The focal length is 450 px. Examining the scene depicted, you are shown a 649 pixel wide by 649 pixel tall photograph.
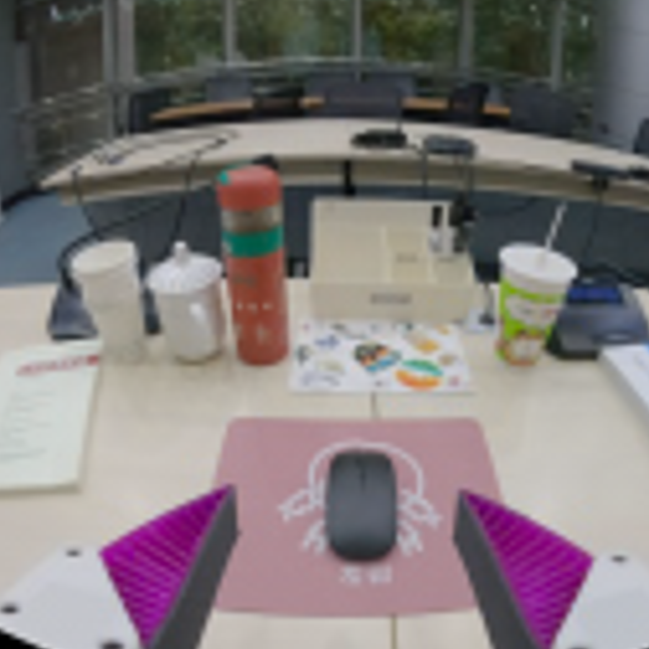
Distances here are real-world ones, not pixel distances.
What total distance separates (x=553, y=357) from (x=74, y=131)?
17.931 feet

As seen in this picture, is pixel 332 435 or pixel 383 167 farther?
pixel 383 167

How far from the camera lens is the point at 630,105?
2880 mm

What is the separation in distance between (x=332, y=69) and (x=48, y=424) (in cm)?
499.6

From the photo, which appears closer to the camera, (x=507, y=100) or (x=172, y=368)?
(x=172, y=368)

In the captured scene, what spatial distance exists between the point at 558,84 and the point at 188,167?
17.234 ft

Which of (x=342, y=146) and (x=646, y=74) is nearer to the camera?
(x=342, y=146)

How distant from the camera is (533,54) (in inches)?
173.27

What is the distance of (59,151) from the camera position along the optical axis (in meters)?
4.403

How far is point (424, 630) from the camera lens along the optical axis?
10.50 inches

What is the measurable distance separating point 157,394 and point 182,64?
495.4 cm

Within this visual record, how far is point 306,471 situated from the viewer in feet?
1.314

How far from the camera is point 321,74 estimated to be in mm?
4297

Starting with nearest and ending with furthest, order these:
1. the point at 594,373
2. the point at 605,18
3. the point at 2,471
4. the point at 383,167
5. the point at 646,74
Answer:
the point at 2,471, the point at 594,373, the point at 383,167, the point at 646,74, the point at 605,18

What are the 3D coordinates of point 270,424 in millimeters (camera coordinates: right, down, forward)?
(-56, 102, 452)

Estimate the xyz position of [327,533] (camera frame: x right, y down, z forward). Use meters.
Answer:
(0.001, 0.165, 0.331)

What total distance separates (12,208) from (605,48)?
6192 mm

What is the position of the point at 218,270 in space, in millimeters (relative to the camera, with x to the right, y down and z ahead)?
(-121, -62, 506)

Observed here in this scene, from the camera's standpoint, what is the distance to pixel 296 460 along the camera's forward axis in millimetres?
411

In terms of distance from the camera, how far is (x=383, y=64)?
176.64 inches

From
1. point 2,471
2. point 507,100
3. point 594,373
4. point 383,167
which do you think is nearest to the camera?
point 2,471

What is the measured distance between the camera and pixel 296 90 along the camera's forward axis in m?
2.446

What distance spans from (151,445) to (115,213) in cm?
181.5
